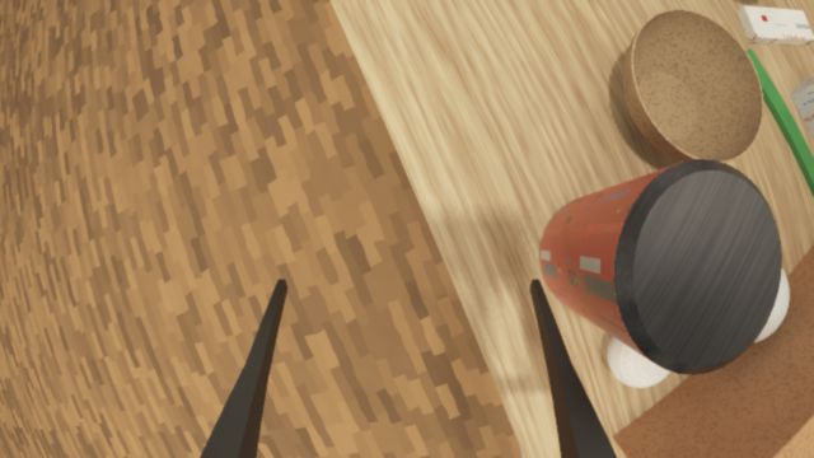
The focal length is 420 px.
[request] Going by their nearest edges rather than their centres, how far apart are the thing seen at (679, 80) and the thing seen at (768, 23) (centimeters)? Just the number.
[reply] 6.3
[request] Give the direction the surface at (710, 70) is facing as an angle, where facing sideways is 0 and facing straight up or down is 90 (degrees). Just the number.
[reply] 32
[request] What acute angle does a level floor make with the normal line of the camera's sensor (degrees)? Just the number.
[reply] 83
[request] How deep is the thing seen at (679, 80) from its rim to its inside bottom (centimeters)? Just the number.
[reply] 4.4
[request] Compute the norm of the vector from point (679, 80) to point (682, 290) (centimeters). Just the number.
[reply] 18.1
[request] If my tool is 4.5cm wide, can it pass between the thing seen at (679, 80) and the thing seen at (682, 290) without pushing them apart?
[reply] Nope
